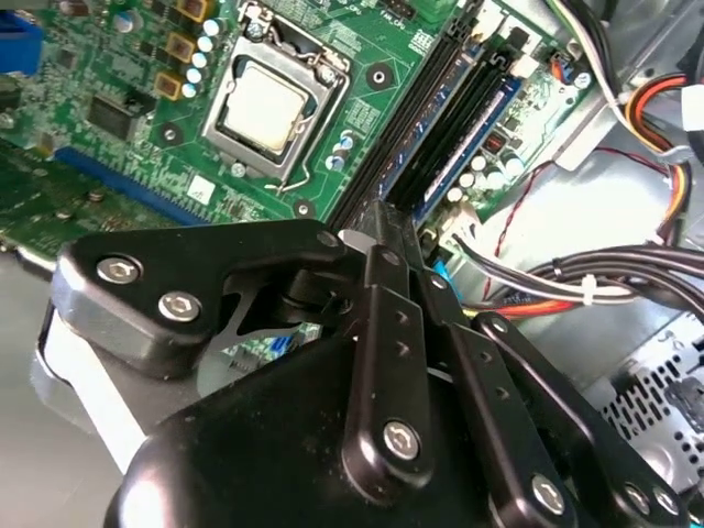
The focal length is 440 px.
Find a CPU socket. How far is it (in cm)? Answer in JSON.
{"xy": [284, 83], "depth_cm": 19.2}
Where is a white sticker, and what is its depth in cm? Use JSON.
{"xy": [201, 189], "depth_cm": 22.7}
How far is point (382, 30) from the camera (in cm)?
18.1
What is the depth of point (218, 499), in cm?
5.3
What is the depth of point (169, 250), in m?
0.087
